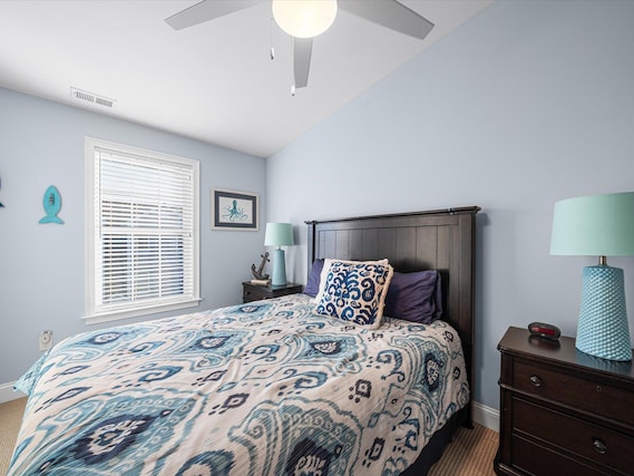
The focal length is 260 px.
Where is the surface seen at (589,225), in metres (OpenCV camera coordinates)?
(1.15, -0.05, 1.14)

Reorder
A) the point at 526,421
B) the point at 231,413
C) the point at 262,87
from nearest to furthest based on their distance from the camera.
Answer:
the point at 231,413, the point at 526,421, the point at 262,87

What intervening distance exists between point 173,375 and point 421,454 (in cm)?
120

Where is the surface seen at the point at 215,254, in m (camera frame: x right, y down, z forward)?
(-1.31, 0.22, 3.24)

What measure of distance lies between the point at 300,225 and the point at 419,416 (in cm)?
237

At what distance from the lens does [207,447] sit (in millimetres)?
663

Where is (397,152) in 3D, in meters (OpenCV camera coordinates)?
(0.69, -0.74, 2.26)

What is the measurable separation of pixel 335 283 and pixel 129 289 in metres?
2.27

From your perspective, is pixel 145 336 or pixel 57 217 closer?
pixel 145 336

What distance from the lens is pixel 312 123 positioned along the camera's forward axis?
2.97m

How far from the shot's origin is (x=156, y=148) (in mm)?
2776

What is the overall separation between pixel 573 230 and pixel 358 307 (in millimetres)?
1121

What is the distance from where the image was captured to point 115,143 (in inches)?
98.3

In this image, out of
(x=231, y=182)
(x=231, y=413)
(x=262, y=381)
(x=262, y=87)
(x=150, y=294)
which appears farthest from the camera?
(x=231, y=182)

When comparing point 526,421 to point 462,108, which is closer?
point 526,421

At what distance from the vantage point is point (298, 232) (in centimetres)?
328

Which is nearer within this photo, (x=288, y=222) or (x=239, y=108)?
(x=239, y=108)

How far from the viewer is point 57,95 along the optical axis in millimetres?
2110

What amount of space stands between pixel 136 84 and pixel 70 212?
1.30 meters

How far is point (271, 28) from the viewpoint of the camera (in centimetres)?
166

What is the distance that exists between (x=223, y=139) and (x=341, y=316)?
2.58 meters

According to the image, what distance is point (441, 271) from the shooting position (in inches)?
75.0

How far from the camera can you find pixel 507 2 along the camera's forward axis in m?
1.72
